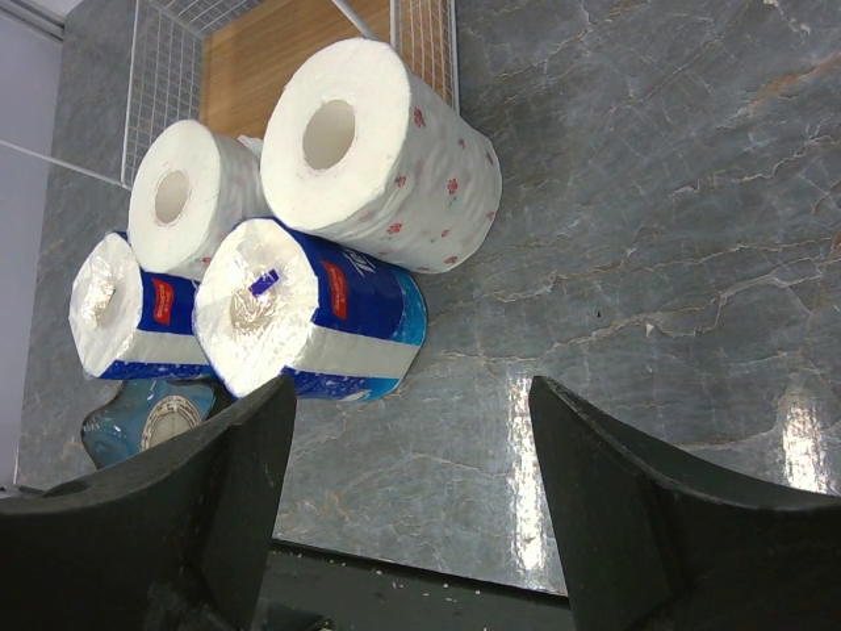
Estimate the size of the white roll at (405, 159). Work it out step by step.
True span ≈ 14.9 cm
Edges: (273, 113), (499, 192)
Span in the image = √((499 − 273)² + (192 − 113)²) = 239 px
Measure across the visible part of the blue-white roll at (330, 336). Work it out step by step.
True span ≈ 14.6 cm
Edges: (199, 286), (408, 366)
Span in the image = √((408 − 199)² + (366 − 286)²) = 224 px
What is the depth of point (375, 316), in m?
0.310
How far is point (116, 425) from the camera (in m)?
0.511
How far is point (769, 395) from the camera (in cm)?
25.3
